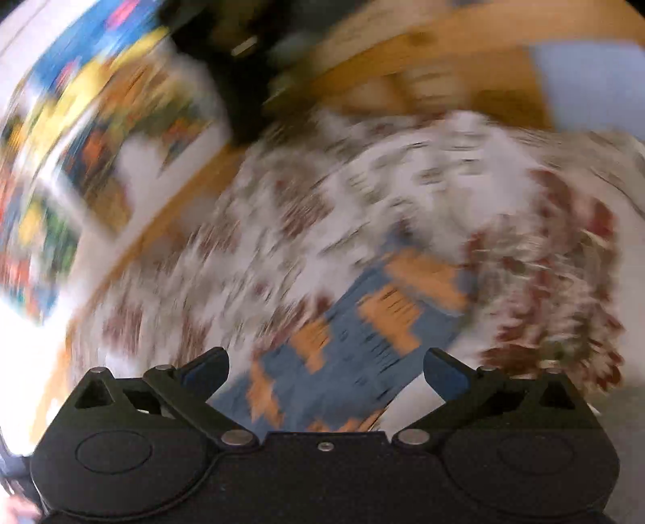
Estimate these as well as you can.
Tell me how far into the scene the surface at (180, 342) sits, measured from the camera. Use cm. Number only. -> 58.9
Of the surface at (313, 360) and the cover at (281, 225), which sits deeper in the scene? -> cover at (281, 225)
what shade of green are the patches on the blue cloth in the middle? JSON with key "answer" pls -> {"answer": "the patches aren't green, they're orange"}
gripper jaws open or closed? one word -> Open
From where the camera sits, does the surface at (488, 146) lie nearer than the point at (363, 334)? Yes or no? -> Yes.
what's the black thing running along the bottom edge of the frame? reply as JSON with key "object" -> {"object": "robot gripper"}
